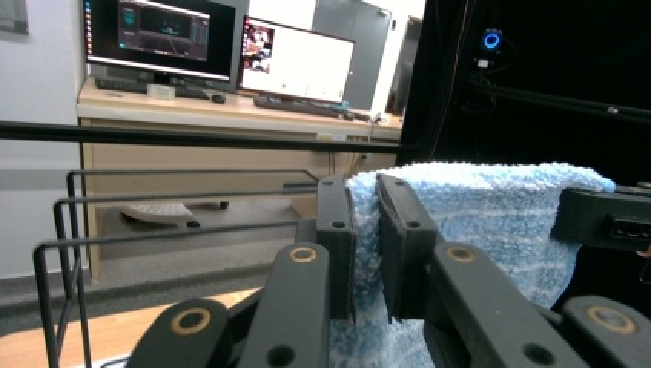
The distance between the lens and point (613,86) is 111 centimeters.
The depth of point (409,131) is 153 centimeters.
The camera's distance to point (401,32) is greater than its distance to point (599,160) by 395 centimeters.
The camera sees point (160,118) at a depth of 122 centimeters.
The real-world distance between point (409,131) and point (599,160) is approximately 70 centimeters.
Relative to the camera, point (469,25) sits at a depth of 135 centimeters.
